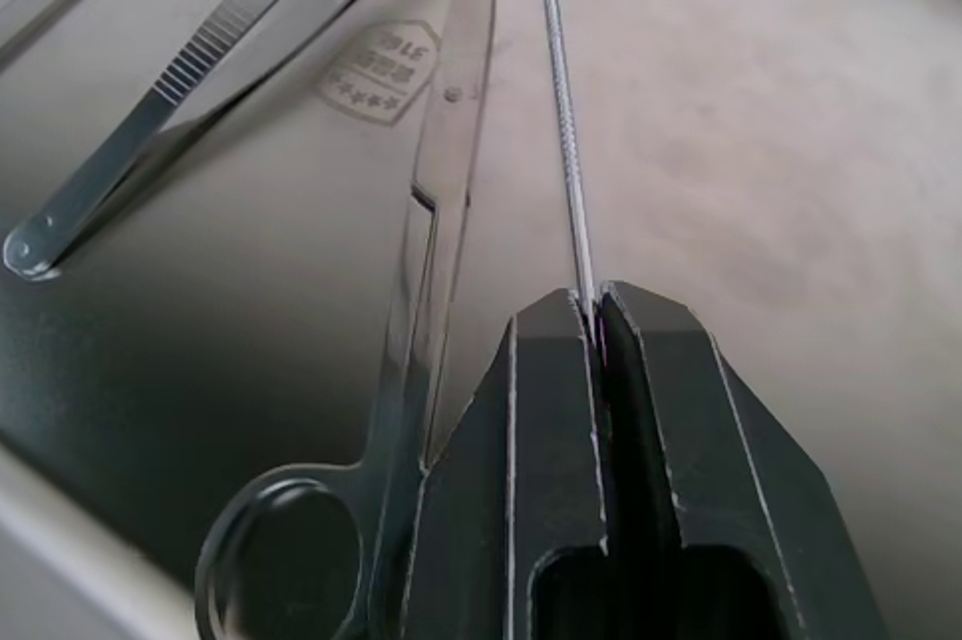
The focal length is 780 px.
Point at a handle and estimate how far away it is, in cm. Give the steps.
Position in the image: (281, 483)
Opposite edges: (195, 577), (370, 577)
Size in pixels = 370 − 195 = 175 px
Physical size ≈ 2.2 cm
Depth = focal length × physical size ÷ size in pixels = 780 × 2.2 ÷ 175 = 9.8 cm
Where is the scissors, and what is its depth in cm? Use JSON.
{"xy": [378, 487], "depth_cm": 9.6}
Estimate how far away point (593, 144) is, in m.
0.13
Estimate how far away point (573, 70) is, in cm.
14.0
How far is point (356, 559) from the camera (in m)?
0.09
